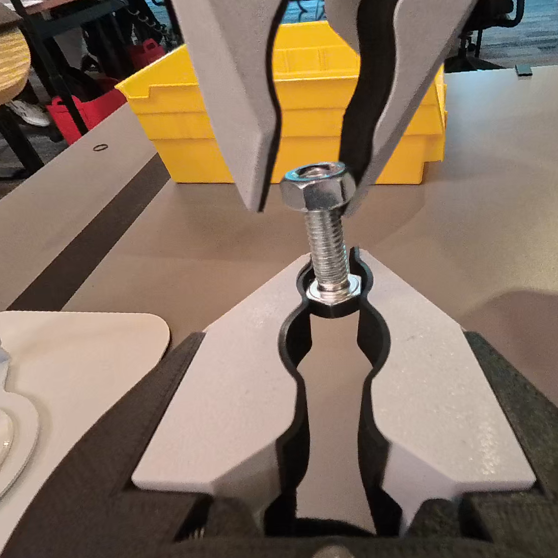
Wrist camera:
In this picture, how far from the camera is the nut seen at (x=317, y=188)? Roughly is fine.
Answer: Estimated at 4 inches.
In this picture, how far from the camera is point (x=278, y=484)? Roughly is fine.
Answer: Estimated at 3 inches.
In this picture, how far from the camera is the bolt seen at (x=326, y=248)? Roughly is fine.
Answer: Estimated at 4 inches.
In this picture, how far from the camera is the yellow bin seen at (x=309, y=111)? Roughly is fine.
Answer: Estimated at 14 inches.
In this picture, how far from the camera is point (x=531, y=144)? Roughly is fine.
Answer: Estimated at 15 inches.
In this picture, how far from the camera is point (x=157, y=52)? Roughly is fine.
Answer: Estimated at 127 inches.
